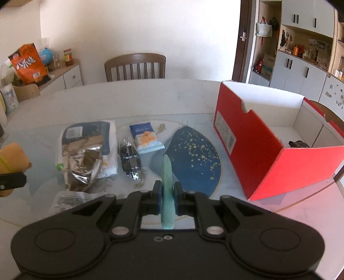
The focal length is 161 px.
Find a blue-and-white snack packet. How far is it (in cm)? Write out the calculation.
Location: (145, 137)
Edges: (134, 140), (155, 134)
Size in the image = √((155 − 134)² + (140 − 134)²) = 22 px
True size ≈ 4.2 cm
Depth = focal length × true size ÷ size in the image = 161 × 4.2 ÷ 22 = 30.7 cm
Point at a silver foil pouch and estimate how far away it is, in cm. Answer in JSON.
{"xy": [84, 164], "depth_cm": 20.2}
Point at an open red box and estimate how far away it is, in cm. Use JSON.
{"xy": [258, 146], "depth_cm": 19.0}
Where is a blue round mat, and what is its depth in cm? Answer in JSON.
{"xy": [193, 159], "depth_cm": 28.0}
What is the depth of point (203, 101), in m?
0.462
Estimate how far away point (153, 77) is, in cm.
114.1
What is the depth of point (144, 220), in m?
0.192
